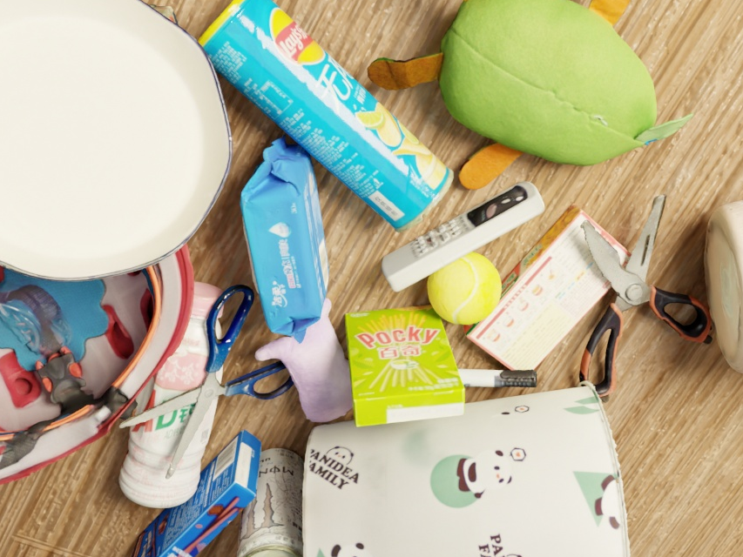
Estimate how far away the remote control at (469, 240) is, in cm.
68.8
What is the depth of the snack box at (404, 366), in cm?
66.7
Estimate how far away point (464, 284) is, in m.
0.67
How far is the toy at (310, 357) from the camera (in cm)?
71.8
